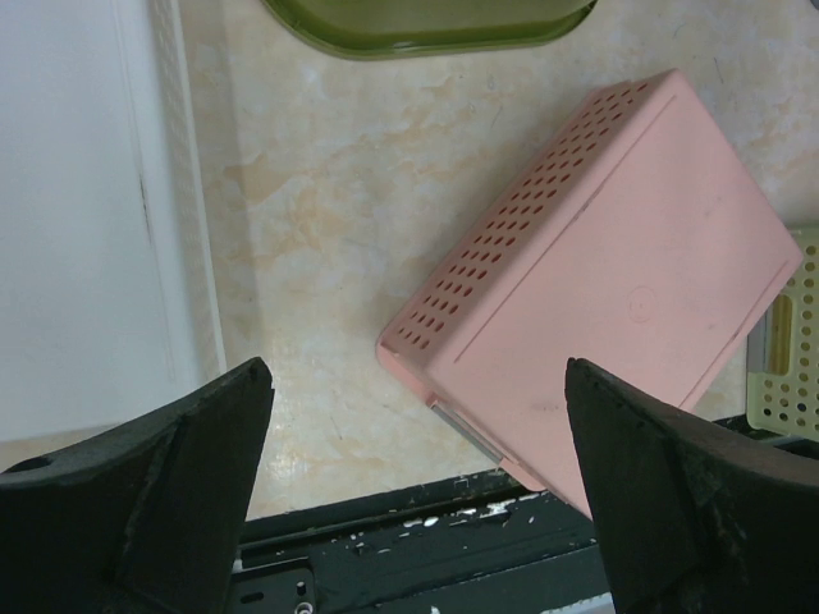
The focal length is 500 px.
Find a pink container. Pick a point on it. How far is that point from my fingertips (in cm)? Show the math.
Where the fingertips would meet: at (419, 372), depth ≈ 14.9 cm
Pink container: at (635, 252), depth ≈ 33.5 cm
Ahead = object depth - fingertip depth = 33.5 - 14.9 = 18.6 cm
Right of the fingertips ≈ 14.7 cm
Down from the fingertips ≈ -5.6 cm
Straight-line distance = √(ahead² + right² + down²) = √(18.6² + 14.7² + (-5.6)²) = 24.4 cm
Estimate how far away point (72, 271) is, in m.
0.29
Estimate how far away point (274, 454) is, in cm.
36.2
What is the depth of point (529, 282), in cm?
31.3
